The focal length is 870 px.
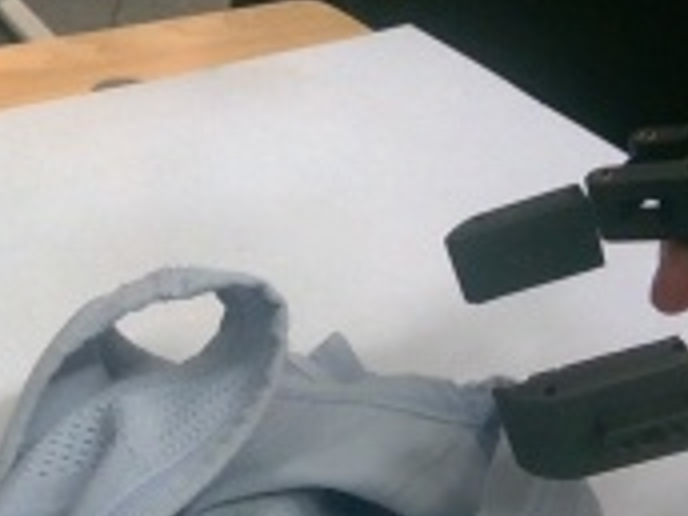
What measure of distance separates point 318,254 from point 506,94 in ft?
0.843

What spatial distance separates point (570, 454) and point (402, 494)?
7.3cm

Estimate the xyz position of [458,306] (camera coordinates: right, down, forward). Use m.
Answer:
(0.052, 0.022, 0.423)

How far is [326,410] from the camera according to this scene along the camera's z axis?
268 millimetres

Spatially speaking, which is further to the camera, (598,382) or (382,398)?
(382,398)

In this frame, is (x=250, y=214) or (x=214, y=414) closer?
(x=214, y=414)

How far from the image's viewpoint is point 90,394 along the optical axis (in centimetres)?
24.6

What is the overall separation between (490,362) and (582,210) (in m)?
0.161

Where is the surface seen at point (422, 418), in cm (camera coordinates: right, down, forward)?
(2.2, 4.8, 27.4)

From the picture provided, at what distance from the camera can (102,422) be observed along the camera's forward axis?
9.05 inches

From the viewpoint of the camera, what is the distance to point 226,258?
1.319 feet

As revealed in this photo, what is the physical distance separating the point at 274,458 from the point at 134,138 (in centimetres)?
25.6

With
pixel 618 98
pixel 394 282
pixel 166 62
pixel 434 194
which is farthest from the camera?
pixel 618 98

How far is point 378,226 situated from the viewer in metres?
0.454

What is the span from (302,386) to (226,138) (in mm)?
235

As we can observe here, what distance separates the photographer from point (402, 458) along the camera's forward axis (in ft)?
0.854

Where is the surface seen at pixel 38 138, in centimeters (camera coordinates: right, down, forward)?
(-15.9, -6.2, 43.2)

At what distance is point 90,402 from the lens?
0.768 ft

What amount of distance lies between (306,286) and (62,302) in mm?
111

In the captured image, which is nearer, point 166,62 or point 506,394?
point 506,394

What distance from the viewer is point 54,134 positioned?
0.438 metres

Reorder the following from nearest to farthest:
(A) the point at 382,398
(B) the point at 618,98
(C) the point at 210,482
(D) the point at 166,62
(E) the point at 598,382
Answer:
(E) the point at 598,382 → (C) the point at 210,482 → (A) the point at 382,398 → (D) the point at 166,62 → (B) the point at 618,98

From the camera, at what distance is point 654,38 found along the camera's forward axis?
0.939m
